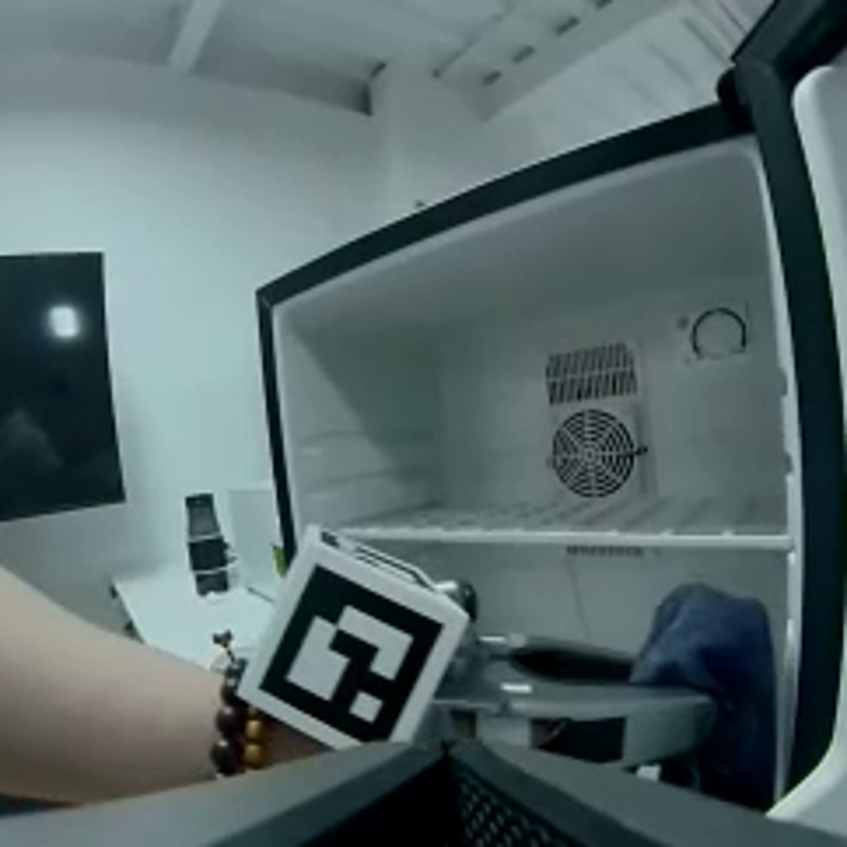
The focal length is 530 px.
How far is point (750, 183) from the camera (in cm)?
23.1
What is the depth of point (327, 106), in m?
2.155
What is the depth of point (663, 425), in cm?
44.8
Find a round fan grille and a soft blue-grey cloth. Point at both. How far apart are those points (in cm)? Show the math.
Round fan grille: at (593, 453), depth ≈ 48.0 cm
Soft blue-grey cloth: at (708, 638), depth ≈ 21.7 cm
Difference in the image plane ≈ 9.7 cm
Depth difference = 48.0 - 21.7 = 26.3 cm
Straight-line distance = √(difference in the image plane² + depth difference²) = √(9.7² + 26.3²) = 28.0 cm
